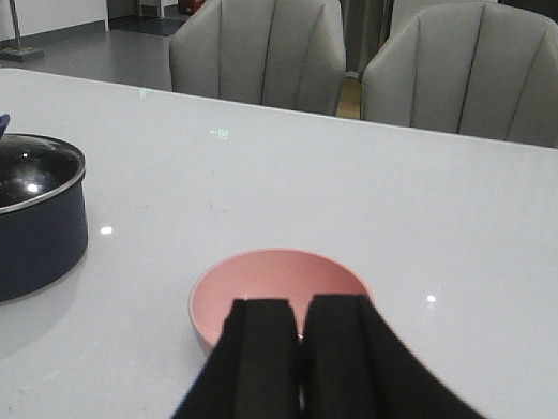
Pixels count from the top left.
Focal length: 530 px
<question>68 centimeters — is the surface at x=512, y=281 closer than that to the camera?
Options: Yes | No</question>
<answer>Yes</answer>
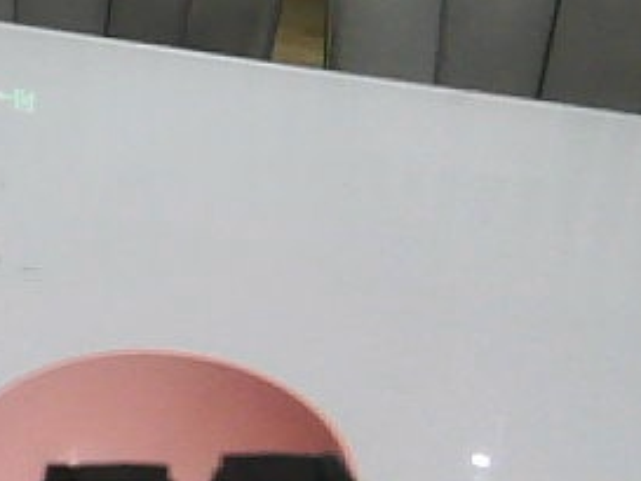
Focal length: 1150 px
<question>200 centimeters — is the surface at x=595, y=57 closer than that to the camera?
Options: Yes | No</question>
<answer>Yes</answer>
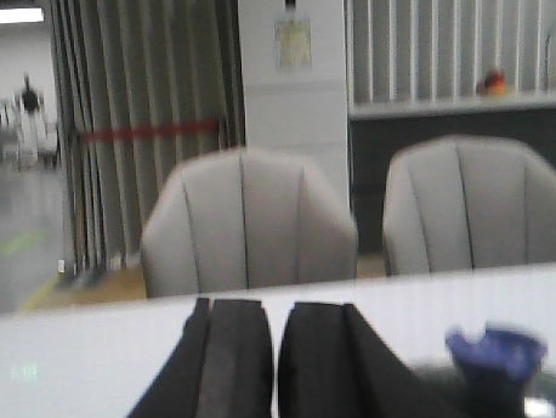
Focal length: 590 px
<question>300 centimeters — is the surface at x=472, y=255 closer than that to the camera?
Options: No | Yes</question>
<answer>Yes</answer>
